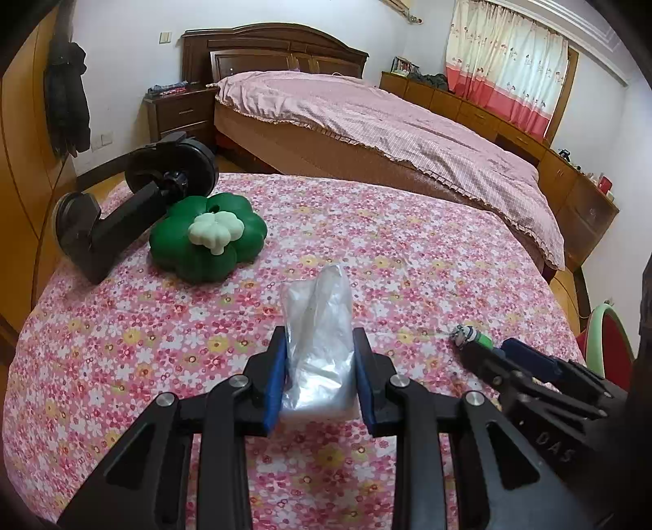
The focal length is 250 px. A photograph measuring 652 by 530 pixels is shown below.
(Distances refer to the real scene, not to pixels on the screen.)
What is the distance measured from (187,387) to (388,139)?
3.012 ft

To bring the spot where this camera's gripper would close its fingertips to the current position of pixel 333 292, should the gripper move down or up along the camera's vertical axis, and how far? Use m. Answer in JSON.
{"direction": "up", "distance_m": 0.025}

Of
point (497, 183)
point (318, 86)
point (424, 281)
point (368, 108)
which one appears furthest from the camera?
point (318, 86)

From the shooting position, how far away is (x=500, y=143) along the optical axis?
203.2 centimetres

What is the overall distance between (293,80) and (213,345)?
182.9 cm

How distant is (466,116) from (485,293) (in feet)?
10.039

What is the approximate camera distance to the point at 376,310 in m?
0.169

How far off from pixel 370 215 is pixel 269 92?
4.306 feet

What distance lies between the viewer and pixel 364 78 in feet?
7.956

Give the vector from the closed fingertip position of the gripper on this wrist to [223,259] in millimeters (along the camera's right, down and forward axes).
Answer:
(-66, -41, 27)

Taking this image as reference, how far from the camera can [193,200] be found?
0.606ft

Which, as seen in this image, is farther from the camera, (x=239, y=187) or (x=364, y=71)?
(x=364, y=71)

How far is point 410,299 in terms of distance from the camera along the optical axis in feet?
0.593

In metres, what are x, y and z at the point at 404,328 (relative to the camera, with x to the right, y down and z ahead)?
(0.056, 0.040, 0.162)

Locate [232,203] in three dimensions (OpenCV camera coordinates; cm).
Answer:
(-7.4, -5.4, 19.0)

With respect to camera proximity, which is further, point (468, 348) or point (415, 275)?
point (415, 275)

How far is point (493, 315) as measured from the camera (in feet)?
0.597

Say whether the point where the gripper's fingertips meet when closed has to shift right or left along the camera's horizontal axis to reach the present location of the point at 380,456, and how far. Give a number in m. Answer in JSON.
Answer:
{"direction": "right", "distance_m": 0.031}

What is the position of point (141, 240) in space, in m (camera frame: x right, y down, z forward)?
(-0.159, -0.025, 0.176)

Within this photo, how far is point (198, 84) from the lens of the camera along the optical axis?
1219 millimetres

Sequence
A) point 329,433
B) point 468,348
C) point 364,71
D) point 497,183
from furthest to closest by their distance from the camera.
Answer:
1. point 364,71
2. point 497,183
3. point 468,348
4. point 329,433

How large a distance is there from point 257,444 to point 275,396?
0.052m

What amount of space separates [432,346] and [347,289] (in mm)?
87

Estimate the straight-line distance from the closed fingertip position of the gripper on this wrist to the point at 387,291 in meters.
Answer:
0.074

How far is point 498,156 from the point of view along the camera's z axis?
1.080 m

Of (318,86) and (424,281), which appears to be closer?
(424,281)

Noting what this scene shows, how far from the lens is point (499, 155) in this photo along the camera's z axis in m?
1.092
